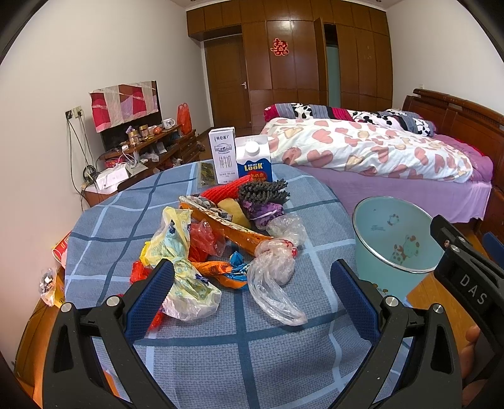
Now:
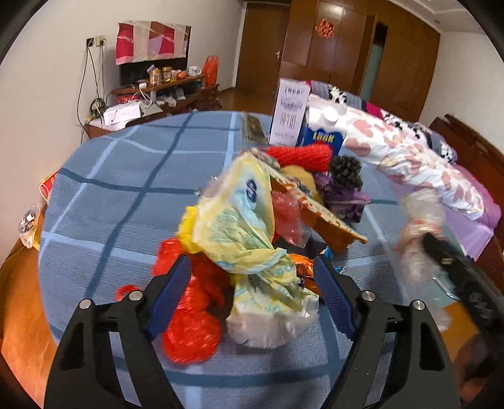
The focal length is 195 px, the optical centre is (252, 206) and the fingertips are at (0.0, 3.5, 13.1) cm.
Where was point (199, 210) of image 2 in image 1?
[148, 243]
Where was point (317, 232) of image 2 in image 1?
[235, 242]
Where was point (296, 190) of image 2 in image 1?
[217, 218]
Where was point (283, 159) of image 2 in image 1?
[218, 195]
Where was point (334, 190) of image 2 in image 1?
[255, 209]
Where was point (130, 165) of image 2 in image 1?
[119, 224]
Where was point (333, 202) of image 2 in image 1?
[255, 218]
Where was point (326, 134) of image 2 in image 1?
[255, 163]
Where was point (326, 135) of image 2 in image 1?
[255, 164]
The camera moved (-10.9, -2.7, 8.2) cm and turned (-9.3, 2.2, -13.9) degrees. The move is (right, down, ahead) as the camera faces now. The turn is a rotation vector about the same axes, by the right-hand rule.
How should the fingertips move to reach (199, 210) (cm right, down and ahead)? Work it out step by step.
Match in image 1: (148, 243)
Lens distortion: too large to triangulate
Estimated depth ≈ 14.5 cm
Right of the camera ≈ -4.1 cm
Down from the camera ≈ 0.3 cm
Offset = (right, down, depth) - fingertips = (-4.1, 0.3, 14.5) - (0.0, 3.5, 13.1) = (-4.1, -3.2, 1.4) cm
If I closed now, would that point be between the fingertips? no
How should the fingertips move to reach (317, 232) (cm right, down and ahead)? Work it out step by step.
Match in image 1: (235, 242)
Lens distortion: small
Corrected for the turn = (235, 242) rotated by (9.3, -2.2, 13.9) degrees = (224, 204)
Disparity in x = 224 - 317 = -93 px
Pixels from centre = 224 - 252 = -28 px
Depth = (focal length * move right - pixels from centre * move ahead) / disparity = (195 * (-10.9) - (-28) * 8.2) / (-93) = (-2125.5 - (-229.6)) / (-93) = -1895.9 / (-93) = 20.4 cm
Right of the camera ≈ 7.1 cm
Down from the camera ≈ 2.8 cm
Offset = (right, down, depth) - fingertips = (7.1, 2.8, 20.4) - (0.0, 3.5, 13.1) = (7.1, -0.7, 7.3) cm
If I closed now, would that point be between the fingertips? no
